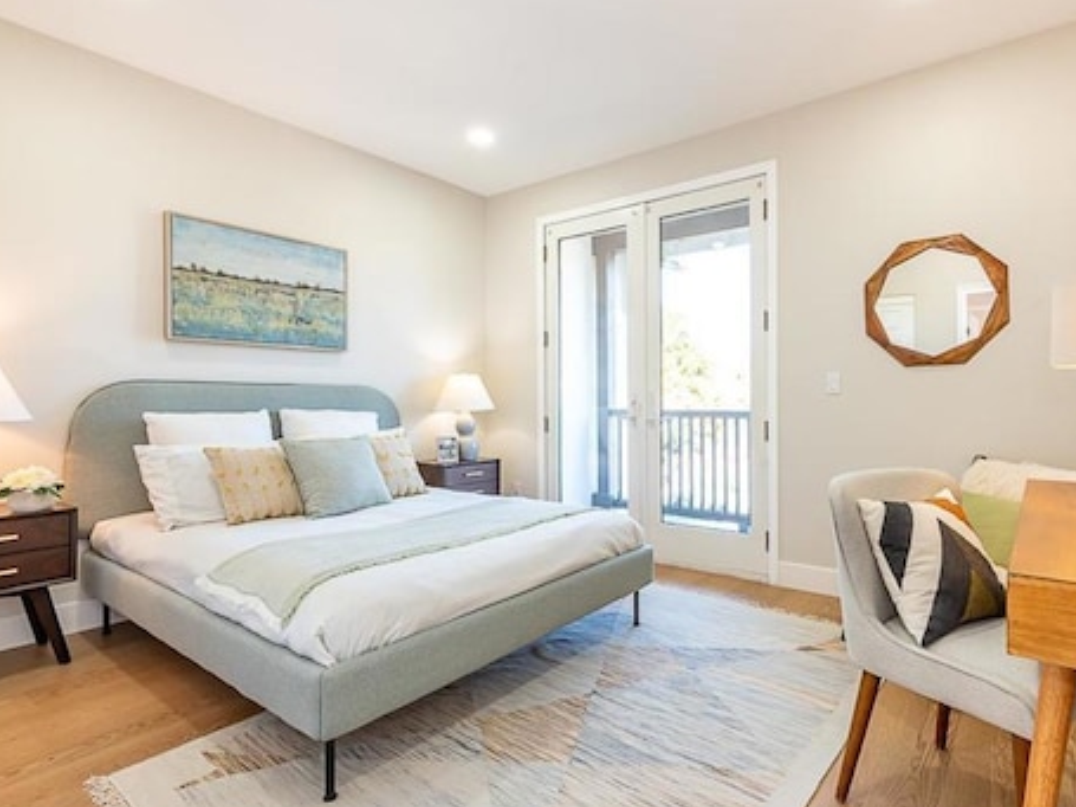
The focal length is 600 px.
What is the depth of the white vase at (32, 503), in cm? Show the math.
Edge pixels: (5, 502), (60, 499)
Real span ~ 22.1 cm
Span in the image = sqrt((60 - 5)**2 + (502 - 499)**2) = 55 px
Depth = focal length * real span / span in the image = 600 * 22.1 / 55 = 241.1 cm
